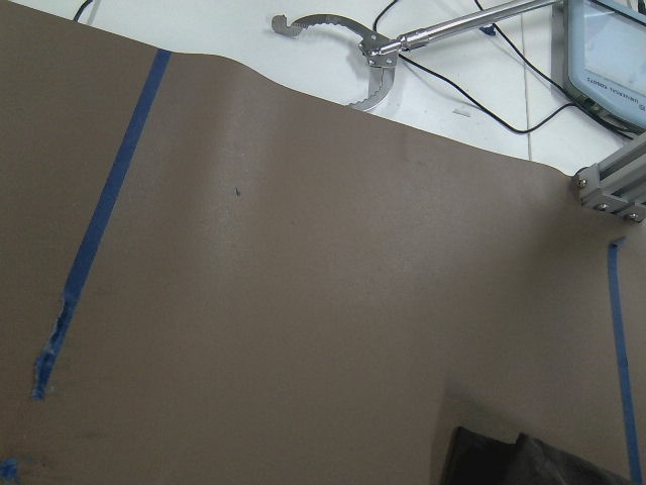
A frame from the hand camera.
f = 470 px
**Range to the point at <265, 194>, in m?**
0.335 metres

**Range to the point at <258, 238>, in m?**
0.321 metres

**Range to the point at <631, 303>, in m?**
0.393 metres

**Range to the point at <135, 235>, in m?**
0.299 metres

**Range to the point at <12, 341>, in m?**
0.258 metres

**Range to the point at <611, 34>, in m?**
0.664 metres

